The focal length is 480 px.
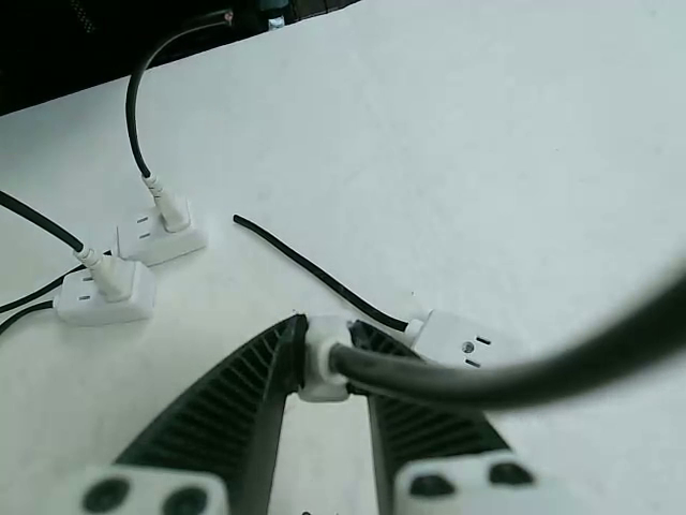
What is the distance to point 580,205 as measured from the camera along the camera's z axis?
10.51 inches

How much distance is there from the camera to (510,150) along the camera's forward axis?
291 millimetres

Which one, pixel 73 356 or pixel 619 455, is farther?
pixel 73 356

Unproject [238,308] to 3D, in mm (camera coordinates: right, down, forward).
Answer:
(-64, 28, 270)

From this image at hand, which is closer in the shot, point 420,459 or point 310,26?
point 420,459

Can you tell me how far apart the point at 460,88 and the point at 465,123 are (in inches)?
1.21

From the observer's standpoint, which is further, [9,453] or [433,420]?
[9,453]

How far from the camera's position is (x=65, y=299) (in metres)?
0.268

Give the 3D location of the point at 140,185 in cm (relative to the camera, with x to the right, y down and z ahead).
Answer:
(-14.2, -4.9, 32.4)

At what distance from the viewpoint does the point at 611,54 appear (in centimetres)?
31.3

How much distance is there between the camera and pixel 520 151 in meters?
0.289

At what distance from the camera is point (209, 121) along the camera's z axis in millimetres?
342

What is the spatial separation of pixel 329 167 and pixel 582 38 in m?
0.191

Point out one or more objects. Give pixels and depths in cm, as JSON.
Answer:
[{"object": "white moulded plug", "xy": [318, 369], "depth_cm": 12.2}]

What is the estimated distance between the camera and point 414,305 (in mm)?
255

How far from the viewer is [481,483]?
75 mm

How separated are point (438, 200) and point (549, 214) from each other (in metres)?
0.061

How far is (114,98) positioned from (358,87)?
7.42 inches
